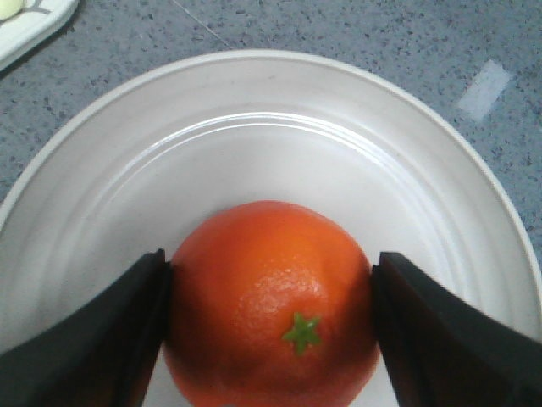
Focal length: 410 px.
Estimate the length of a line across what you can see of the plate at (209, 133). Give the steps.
Physical span ≈ 18.4 cm
Edge pixels: (5, 201), (505, 192)
Span in the image = √((505 - 5)² + (201 - 192)²) = 500 px
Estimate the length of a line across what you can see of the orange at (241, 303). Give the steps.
Physical span ≈ 5.3 cm
Edge pixels: (171, 303), (369, 303)
Span in the image = 369 - 171 = 198 px
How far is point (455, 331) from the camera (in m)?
0.076
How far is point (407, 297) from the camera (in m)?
0.094
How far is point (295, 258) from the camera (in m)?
0.106
